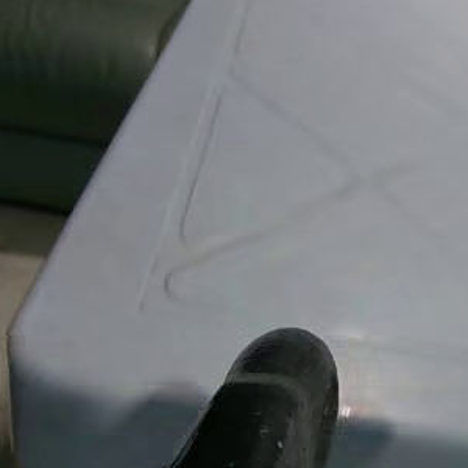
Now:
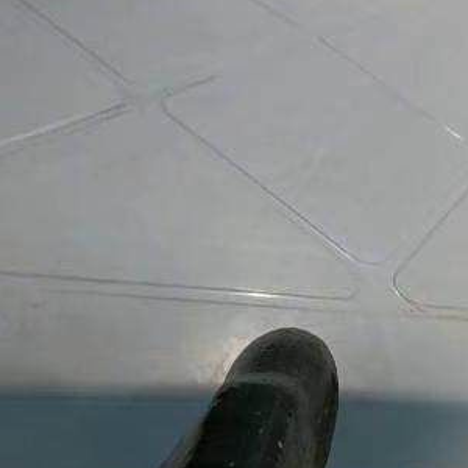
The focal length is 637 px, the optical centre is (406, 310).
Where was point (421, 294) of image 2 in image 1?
out of view
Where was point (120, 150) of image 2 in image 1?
[356, 227]
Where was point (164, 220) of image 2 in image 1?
[398, 288]
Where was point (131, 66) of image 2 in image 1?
[350, 154]
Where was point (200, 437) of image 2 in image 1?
on the gripper
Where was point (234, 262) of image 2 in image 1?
[457, 328]
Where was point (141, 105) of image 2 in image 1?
[363, 188]
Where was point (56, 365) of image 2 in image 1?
hidden
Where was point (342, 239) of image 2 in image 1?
out of view
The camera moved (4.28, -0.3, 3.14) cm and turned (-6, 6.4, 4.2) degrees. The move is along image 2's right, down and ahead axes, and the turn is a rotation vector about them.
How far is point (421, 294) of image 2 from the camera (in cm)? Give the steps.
In image 1: out of view, so can't triangulate
Depth by eye ≈ 20.3 cm
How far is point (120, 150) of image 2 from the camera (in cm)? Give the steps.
In image 1: (356, 227)
Lens distortion: small
Without the rotation = (356, 227) rotated by (6, -6.4, -4.2) degrees = (273, 163)
Parallax in x = 273 − 120 = 153 px
Pixels from centre = 273 − 406 = -133 px
Depth = (focal length × move right − pixels from centre × move ahead) ÷ parallax = (637 × 4.28 − (-133) × 3.14) ÷ 153 = (2726.36 − (-417.62)) ÷ 153 = 3143.98 ÷ 153 = 20.5 cm
